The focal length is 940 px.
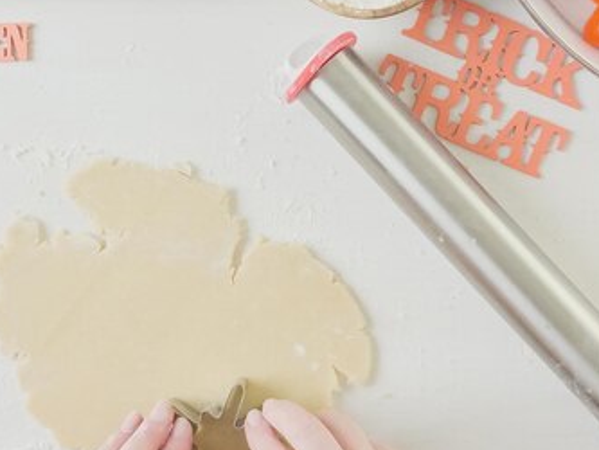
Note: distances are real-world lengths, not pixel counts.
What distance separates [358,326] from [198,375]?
117 millimetres

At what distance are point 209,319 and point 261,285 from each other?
4cm

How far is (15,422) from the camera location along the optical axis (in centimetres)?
67

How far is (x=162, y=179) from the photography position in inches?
26.1

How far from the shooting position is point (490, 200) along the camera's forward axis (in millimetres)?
624

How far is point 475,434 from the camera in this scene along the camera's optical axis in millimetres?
667

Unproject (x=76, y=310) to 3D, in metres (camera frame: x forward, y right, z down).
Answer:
(0.66, -0.16, 0.06)

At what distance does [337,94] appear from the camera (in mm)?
613

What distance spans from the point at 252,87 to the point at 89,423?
26cm

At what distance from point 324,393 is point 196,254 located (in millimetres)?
131

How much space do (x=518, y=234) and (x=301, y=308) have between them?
0.16m

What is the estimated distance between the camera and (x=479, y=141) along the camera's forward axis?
663 mm

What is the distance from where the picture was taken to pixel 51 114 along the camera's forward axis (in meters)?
0.67

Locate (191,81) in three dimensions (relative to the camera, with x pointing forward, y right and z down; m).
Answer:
(0.67, -0.08, -0.10)

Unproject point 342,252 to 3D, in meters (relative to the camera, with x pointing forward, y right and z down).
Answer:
(0.66, 0.03, 0.02)

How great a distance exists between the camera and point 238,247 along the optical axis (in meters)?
0.66

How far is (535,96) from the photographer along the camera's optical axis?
0.66 m

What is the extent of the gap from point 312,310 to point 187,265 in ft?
0.30
